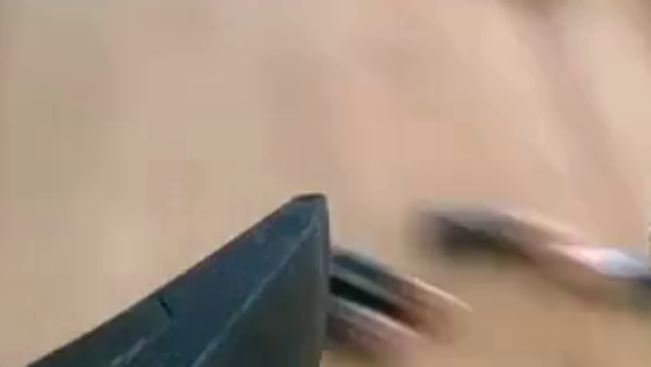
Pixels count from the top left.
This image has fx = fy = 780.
Query: What distance is the spot at [320, 29] from the camera at?
[A] 329 mm
[B] 193 mm
[C] 563 mm
Result: A
Query: Let me know whether the spot at [58, 198] is farther from the camera than 700 mm.
[A] No
[B] Yes
Result: A
Query: Tell me how far it is between the spot at [501, 94] and the spot at [516, 27].
[A] 22 mm
[B] 40 mm
Result: B
Query: Estimate the distance that separates the spot at [320, 29] and the spot at [58, 198].
[A] 474 mm
[B] 241 mm
[C] 123 mm
[D] 62 mm
Result: C
Query: Along the viewing direction, how far away is the spot at [516, 27]?
[A] 2338 mm
[B] 333 mm
[C] 637 mm
[D] 1221 mm
Result: B
Query: Can you estimate how far the spot at [149, 58] is from the spot at [561, 60]?
[A] 173 mm
[B] 331 mm
[C] 90 mm
Result: A
